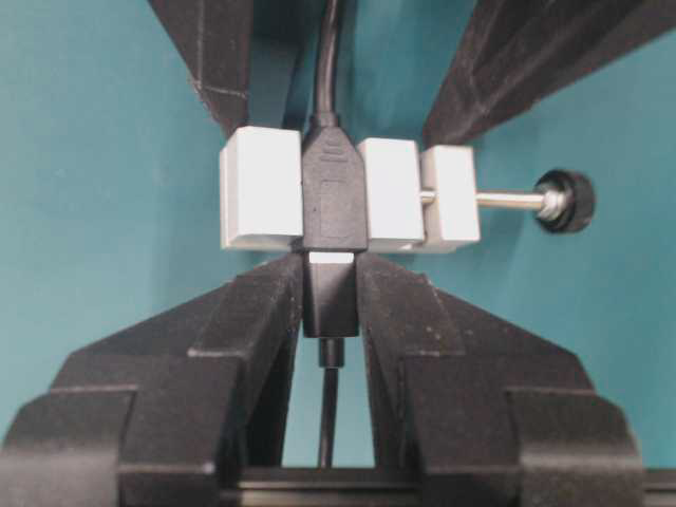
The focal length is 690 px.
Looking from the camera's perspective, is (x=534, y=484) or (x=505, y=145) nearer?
(x=534, y=484)

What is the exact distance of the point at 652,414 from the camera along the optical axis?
22.3 cm

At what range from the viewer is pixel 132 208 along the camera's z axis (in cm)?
16.5

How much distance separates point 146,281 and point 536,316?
111mm

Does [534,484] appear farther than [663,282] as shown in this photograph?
No

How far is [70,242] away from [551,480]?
0.429 feet

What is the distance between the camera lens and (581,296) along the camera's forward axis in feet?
0.67

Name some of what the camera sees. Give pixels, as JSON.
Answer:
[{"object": "USB cable", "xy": [329, 301]}]

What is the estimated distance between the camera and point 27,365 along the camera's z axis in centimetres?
16.6

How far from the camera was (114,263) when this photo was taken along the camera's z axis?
16.6cm

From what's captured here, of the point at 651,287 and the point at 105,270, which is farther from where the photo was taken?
the point at 651,287

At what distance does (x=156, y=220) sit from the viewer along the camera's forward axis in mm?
166

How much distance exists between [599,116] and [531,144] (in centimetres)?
2.3

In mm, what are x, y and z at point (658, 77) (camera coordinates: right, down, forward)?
(93, -53, 197)

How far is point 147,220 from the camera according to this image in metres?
0.17

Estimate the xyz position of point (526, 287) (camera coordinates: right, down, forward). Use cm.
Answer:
(5.6, 0.7, 19.9)

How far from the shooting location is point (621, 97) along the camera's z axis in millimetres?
196
